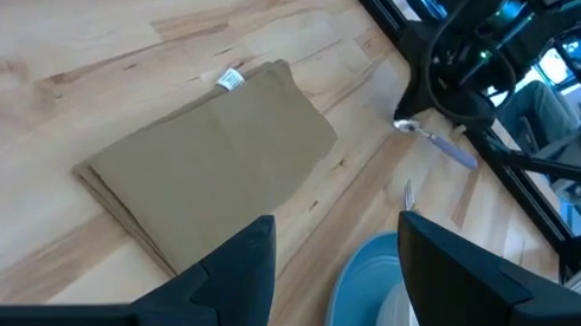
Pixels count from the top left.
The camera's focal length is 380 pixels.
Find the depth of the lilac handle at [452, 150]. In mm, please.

601

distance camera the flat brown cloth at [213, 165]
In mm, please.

317

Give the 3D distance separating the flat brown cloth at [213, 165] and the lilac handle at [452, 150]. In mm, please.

429

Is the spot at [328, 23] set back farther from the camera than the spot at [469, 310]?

yes

